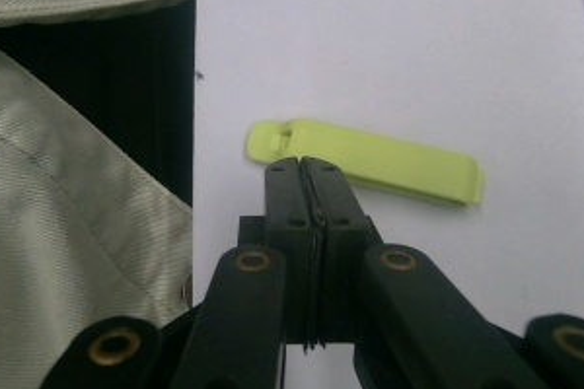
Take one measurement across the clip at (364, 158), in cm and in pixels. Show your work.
Actual span ≈ 6.9 cm
Opposite edges: (250, 133), (484, 185)
Span in pixels = sqrt((484 - 250)^2 + (185 - 133)^2) = 240 px
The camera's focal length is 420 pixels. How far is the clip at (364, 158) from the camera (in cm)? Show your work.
Distance from the camera = focal length * actual span / span in pixels = 420 * 6.9 / 240 = 12.1 cm
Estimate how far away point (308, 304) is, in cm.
7.6
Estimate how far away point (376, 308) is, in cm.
6.4
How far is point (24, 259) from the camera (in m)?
0.129
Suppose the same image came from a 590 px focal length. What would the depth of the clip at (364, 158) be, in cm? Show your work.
Distance from the camera = focal length * actual span / span in pixels = 590 * 6.9 / 240 = 17.0 cm
